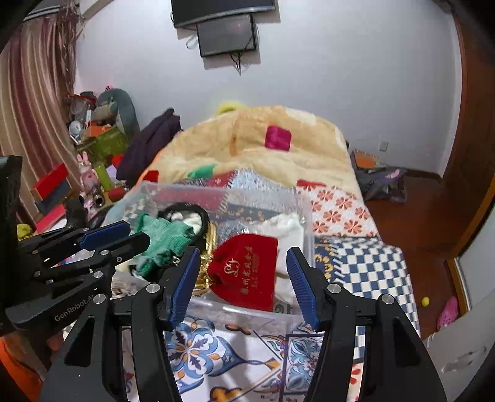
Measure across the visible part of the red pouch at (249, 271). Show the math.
Real size ≈ 6.3 cm
Opposite edges: (207, 267), (275, 274)
Size in pixels = sqrt((275 - 207)^2 + (274 - 267)^2) = 68 px
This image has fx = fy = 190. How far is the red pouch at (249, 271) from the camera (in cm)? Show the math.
Depth = focal length * real size / size in pixels = 190 * 6.3 / 68 = 17.6 cm
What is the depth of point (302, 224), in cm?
19.9
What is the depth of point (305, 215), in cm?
20.9
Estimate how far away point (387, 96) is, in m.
0.961
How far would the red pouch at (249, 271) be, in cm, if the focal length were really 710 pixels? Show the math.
Depth = focal length * real size / size in pixels = 710 * 6.3 / 68 = 65.8 cm
